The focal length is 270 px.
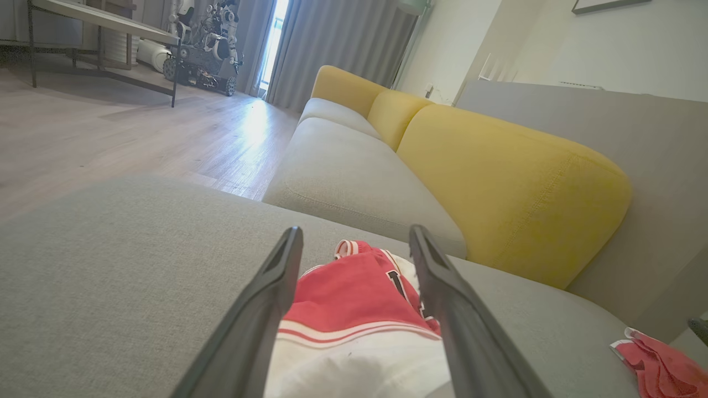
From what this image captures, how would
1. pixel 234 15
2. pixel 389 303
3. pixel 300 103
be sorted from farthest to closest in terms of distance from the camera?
pixel 300 103, pixel 234 15, pixel 389 303

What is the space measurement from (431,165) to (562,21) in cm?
121.4

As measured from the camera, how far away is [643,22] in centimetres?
100.8

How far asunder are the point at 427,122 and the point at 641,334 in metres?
1.179

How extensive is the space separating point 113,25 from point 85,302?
188.3 cm

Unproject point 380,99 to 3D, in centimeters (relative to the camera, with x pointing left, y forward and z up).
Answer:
(-24.3, 247.8, 102.9)

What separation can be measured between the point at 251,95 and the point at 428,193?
3.213 meters

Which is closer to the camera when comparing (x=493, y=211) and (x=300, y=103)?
(x=493, y=211)

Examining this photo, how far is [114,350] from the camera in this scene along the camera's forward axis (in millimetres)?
188

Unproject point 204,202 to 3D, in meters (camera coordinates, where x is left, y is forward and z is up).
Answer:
(0.224, 0.404, 0.014)

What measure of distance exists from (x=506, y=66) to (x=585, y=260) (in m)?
1.501

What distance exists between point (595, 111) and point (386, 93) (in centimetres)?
179.2

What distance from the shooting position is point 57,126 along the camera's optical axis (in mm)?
1117

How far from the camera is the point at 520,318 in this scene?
15.83 inches

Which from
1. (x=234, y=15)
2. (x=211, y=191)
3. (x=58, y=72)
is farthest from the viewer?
(x=234, y=15)

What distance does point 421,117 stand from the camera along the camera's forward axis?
58.69 inches

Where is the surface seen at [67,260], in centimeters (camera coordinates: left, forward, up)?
(26.7, 23.9, -4.6)

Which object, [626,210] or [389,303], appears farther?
[626,210]

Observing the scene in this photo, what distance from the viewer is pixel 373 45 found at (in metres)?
3.326

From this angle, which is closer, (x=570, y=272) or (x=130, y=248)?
(x=130, y=248)

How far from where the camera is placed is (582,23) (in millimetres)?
1304

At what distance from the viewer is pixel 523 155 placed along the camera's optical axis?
734 millimetres

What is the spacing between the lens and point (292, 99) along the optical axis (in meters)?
3.519
